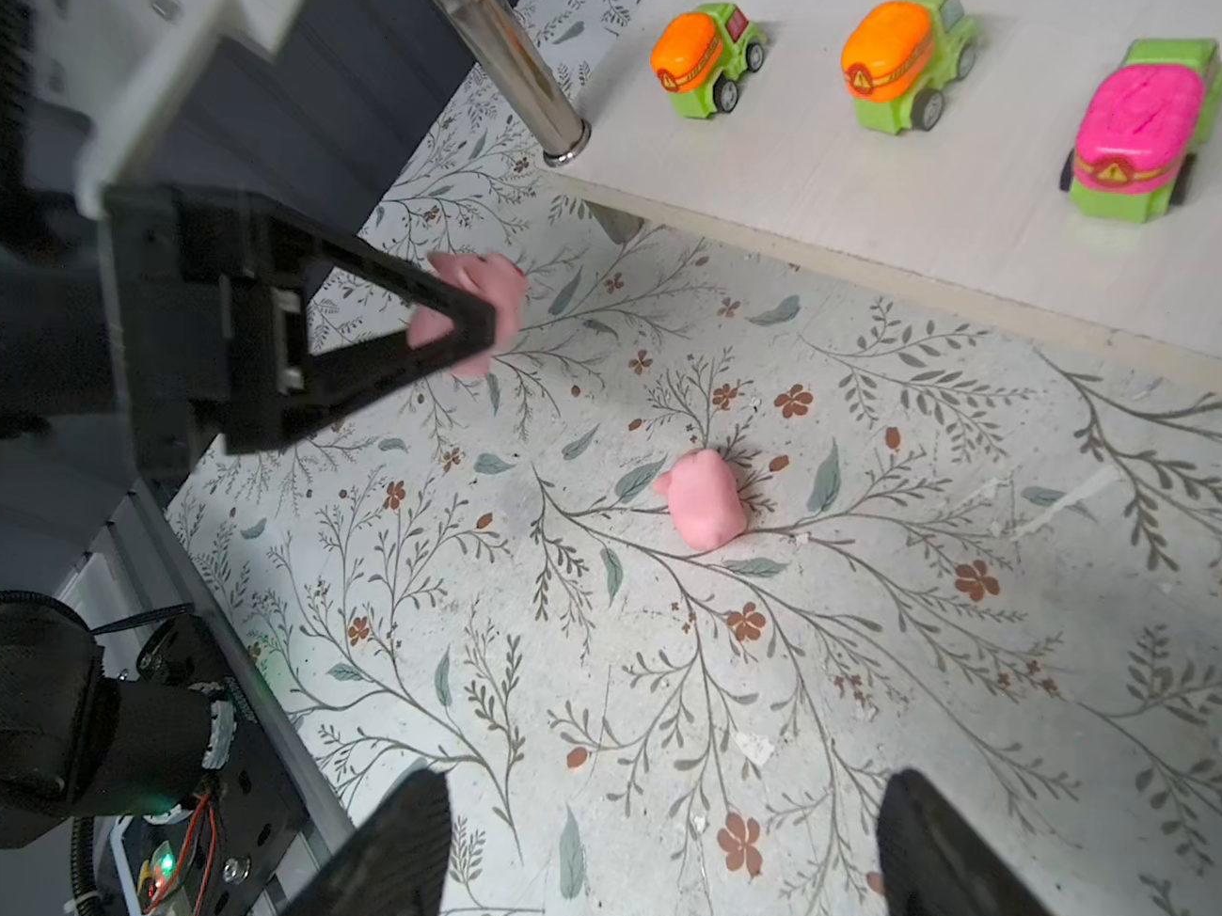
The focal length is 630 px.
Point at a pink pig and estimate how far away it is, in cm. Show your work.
Pixel: (694, 485)
Edge pixels: (679, 458), (728, 541)
Apparent span = sqrt((728 - 679)^2 + (541 - 458)^2) = 96 px
Actual span: about 3.9 cm
Distance = focal length * actual span / apparent span = 630 * 3.9 / 96 = 25.6 cm
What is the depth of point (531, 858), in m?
0.263
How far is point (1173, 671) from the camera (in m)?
0.193
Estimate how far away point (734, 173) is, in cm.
27.5
